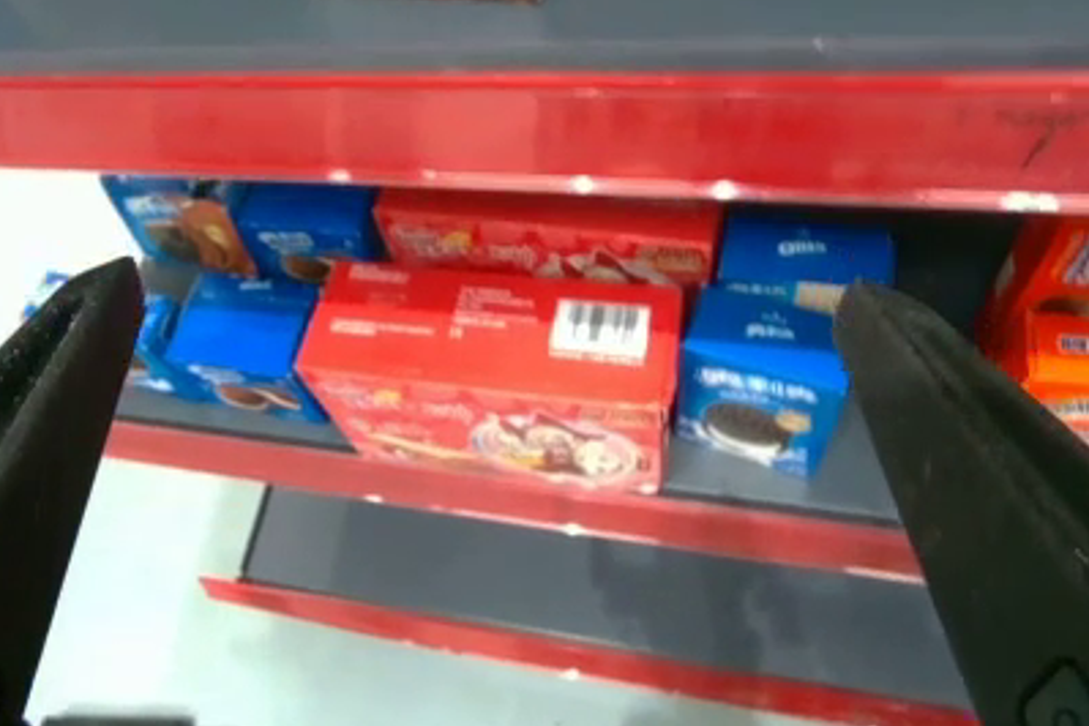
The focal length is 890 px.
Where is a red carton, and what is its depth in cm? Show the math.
Pixel: (492, 375)
Opposite edges: (298, 361), (671, 391)
Size in pixels = √((671 - 298)² + (391 - 361)²) = 374 px
True size ≈ 23.8 cm
Depth = focal length × true size / size in pixels = 890 × 23.8 / 374 = 56.6 cm
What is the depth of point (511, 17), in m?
0.301
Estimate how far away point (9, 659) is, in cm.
8.9
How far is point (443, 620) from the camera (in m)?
1.072
